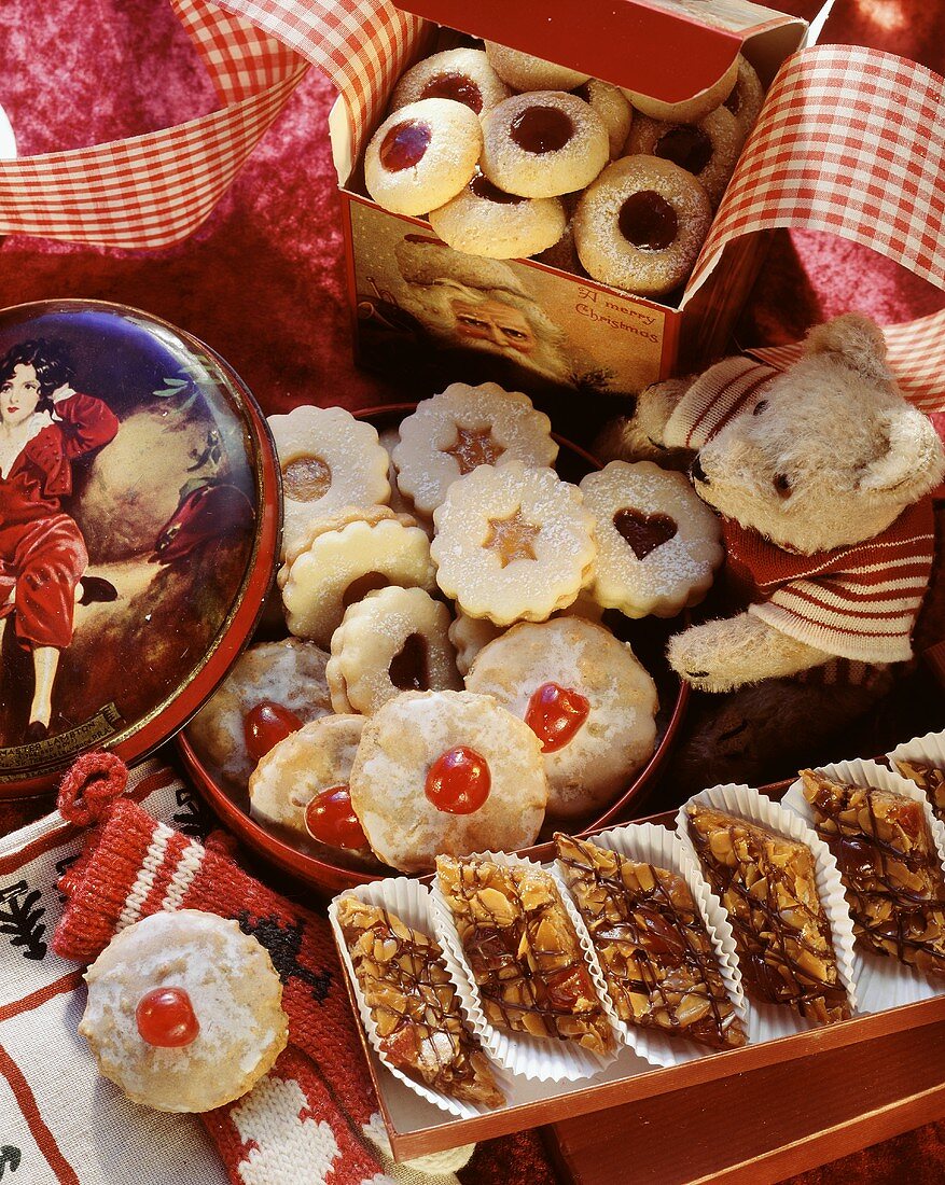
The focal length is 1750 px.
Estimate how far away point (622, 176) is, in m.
0.627
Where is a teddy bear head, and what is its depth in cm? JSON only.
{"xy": [823, 448], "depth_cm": 56.5}
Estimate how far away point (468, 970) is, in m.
0.545
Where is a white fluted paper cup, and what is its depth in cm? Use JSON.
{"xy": [825, 890], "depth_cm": 54.7}
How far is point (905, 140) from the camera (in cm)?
59.3
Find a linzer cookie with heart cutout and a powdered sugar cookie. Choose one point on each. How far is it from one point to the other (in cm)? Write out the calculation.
Linzer cookie with heart cutout: pixel (650, 540), depth ≈ 64.5 cm
Powdered sugar cookie: pixel (185, 1011), depth ≈ 56.3 cm
Offset in the image plane ≈ 22.1 cm
Depth offset = 64.5 - 56.3 = 8.2 cm
Straight-line distance = sqrt(offset in the image plane^2 + depth offset^2) = sqrt(22.1^2 + 8.2^2) = 23.6 cm
